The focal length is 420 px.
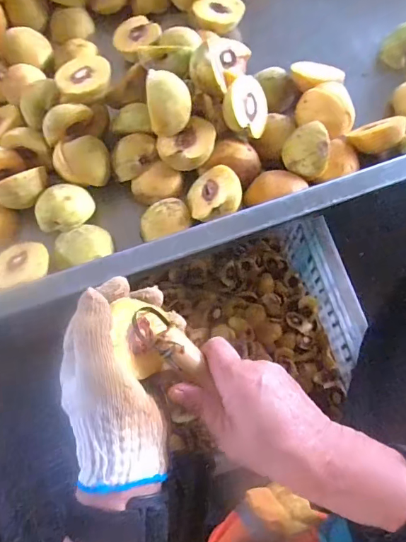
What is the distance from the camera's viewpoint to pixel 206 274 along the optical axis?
2.340ft

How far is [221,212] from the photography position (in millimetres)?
420

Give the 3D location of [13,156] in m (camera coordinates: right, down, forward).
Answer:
(-0.200, -0.120, 0.447)

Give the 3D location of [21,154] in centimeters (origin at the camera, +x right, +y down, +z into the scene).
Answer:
(-19.4, -12.4, 45.2)

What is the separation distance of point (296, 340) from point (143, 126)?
38.9 centimetres

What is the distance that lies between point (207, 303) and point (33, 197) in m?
0.323

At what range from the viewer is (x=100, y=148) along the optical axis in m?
0.438

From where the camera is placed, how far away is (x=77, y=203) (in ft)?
1.403

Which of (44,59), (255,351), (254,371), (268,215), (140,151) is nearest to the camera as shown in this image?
(254,371)

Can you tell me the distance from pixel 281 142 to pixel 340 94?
0.076 meters

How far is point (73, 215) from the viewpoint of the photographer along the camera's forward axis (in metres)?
0.422

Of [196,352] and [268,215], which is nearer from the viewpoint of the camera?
[196,352]

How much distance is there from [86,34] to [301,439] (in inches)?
21.44

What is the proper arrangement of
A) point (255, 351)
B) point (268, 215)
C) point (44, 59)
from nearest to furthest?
point (268, 215) → point (44, 59) → point (255, 351)

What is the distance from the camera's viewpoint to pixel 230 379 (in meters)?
0.276

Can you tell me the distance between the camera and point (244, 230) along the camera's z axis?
40.2 cm

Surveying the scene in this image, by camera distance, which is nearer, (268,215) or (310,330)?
(268,215)

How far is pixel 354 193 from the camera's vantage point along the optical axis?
412 millimetres

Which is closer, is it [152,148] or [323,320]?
[152,148]

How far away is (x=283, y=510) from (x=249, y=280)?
0.426 meters

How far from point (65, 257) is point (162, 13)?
0.387 meters

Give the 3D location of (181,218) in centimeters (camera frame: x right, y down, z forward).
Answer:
(-2.2, -5.4, 43.0)

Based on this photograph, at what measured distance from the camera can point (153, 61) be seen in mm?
444
